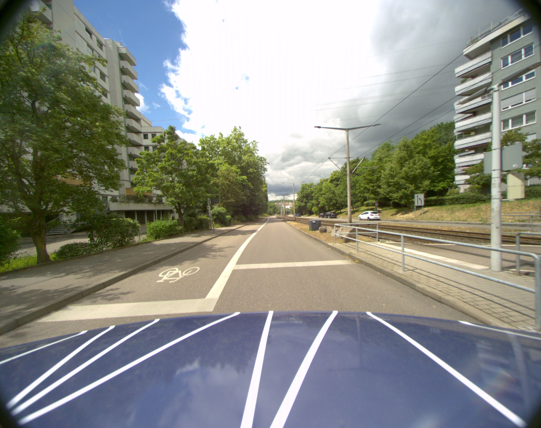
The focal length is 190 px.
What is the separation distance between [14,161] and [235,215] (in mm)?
31929

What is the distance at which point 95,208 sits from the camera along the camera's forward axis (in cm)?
789

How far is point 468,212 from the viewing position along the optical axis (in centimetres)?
1981

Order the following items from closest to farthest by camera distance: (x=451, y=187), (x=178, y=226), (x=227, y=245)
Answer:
(x=227, y=245) → (x=178, y=226) → (x=451, y=187)

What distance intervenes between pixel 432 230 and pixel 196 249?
15001 millimetres

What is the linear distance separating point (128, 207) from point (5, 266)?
2483 cm

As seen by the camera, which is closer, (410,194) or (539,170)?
(539,170)

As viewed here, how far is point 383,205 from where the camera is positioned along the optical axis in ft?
148

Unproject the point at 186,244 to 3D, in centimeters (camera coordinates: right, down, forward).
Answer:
(-483, 160, 1085)

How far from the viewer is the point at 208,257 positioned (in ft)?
25.1

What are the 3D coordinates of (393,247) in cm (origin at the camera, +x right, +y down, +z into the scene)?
(502, 129, 782)

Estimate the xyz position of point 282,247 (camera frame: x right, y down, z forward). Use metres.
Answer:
(0.54, 1.55, 9.34)

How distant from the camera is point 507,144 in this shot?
2566cm

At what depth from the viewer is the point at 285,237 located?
13692mm

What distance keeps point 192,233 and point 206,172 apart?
17.4 ft

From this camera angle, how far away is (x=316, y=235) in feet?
41.5

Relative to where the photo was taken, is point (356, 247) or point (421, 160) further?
point (421, 160)

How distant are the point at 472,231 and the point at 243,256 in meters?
14.2

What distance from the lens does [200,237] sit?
46.4ft

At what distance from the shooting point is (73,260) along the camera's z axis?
723cm

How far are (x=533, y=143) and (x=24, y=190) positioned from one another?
3870 centimetres

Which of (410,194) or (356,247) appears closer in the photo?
(356,247)

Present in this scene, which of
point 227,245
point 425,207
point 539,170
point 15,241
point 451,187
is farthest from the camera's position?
point 451,187
